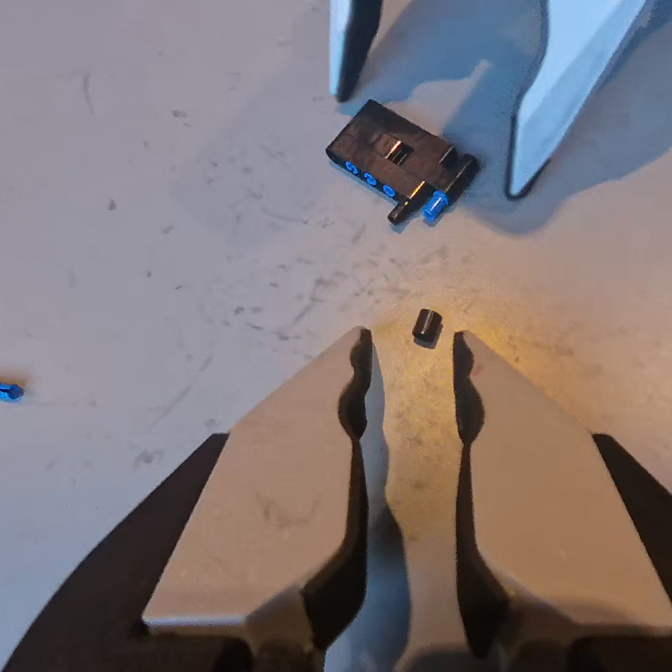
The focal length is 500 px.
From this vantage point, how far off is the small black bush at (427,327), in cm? 14.9 cm
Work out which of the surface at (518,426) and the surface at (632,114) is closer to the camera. the surface at (518,426)
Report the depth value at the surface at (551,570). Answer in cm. 6.3 cm
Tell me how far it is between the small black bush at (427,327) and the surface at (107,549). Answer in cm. 10.1 cm
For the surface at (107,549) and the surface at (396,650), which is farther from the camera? the surface at (396,650)
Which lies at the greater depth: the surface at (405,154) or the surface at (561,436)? the surface at (405,154)
